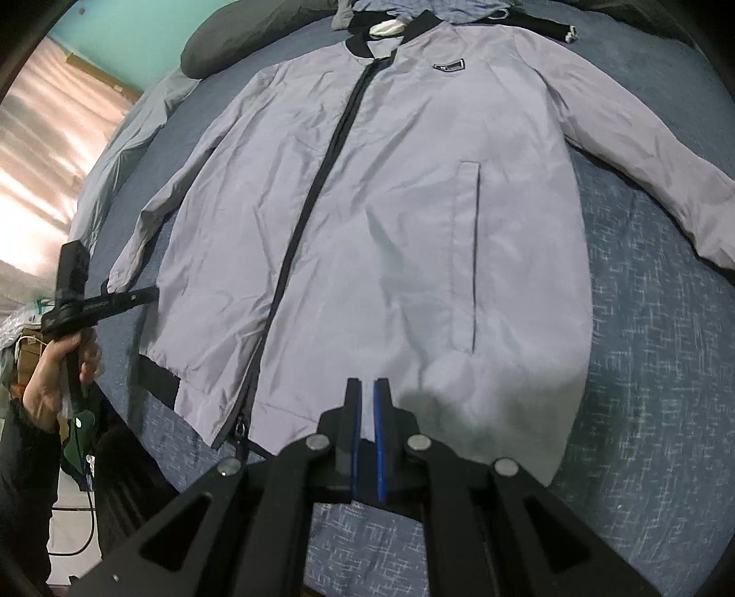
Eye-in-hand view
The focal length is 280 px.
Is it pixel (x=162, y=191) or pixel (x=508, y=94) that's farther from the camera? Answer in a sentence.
Pixel (x=162, y=191) is further.
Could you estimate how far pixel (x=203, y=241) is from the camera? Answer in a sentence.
That's 11.8 inches.
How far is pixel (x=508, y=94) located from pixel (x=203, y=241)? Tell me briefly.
Best guess: 14.5 inches.
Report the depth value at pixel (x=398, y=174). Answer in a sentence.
I'd say 8.2 inches.
